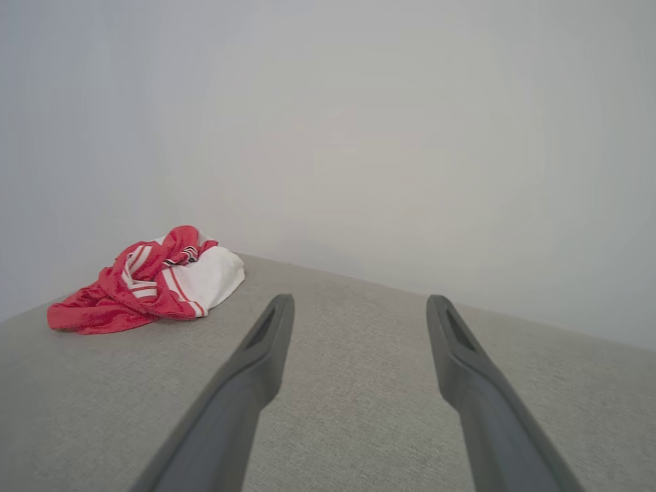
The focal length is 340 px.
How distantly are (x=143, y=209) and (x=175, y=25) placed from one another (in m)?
0.52

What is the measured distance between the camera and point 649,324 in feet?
1.52

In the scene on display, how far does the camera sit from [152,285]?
402mm

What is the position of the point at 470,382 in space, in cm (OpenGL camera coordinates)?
(3.2, -3.1, -7.4)

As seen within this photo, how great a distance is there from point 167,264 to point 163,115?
0.55 metres

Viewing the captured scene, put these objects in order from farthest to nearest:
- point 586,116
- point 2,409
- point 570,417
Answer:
point 586,116, point 2,409, point 570,417

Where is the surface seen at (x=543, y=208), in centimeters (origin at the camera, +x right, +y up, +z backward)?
(32.7, 5.7, -48.6)

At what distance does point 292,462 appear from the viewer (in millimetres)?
241

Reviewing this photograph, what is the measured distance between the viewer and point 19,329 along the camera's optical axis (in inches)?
17.46

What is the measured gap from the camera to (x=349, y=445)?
0.25 m

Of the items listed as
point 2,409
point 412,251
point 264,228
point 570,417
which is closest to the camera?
point 570,417

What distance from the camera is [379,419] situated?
10.41 inches

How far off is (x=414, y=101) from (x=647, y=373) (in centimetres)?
45.4

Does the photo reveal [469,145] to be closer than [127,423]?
No

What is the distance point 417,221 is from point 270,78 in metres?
0.39

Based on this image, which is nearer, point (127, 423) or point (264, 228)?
point (127, 423)

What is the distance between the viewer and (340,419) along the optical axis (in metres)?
0.27

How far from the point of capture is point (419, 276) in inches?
25.10

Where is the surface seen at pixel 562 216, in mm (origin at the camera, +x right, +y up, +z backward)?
(350, 44, -475)

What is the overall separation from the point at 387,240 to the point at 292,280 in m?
0.23

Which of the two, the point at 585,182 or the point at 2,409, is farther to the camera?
the point at 585,182

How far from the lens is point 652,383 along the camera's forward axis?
277mm

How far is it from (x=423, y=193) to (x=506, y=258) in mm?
176
